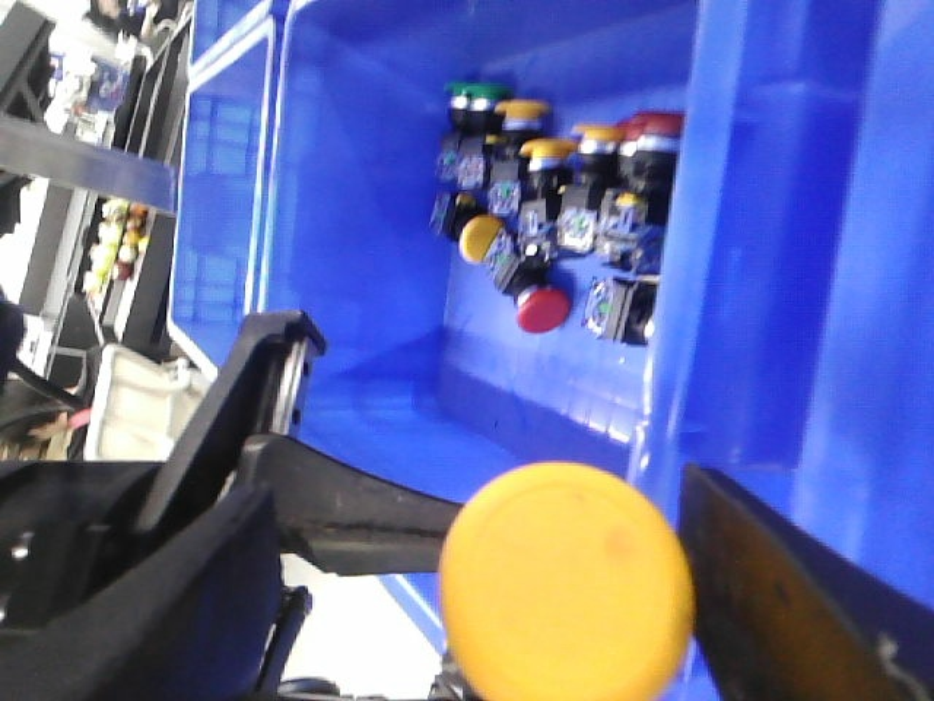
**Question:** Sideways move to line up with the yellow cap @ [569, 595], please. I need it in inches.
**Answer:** 0.5 in right

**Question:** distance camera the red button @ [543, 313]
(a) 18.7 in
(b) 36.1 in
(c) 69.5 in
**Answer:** a

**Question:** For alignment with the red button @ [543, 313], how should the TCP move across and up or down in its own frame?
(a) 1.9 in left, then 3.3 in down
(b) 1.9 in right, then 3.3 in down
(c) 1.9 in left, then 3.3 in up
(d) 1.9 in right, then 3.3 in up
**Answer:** b

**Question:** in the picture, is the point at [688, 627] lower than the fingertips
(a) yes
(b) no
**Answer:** a

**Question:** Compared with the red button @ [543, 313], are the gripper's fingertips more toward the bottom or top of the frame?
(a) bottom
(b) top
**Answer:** a

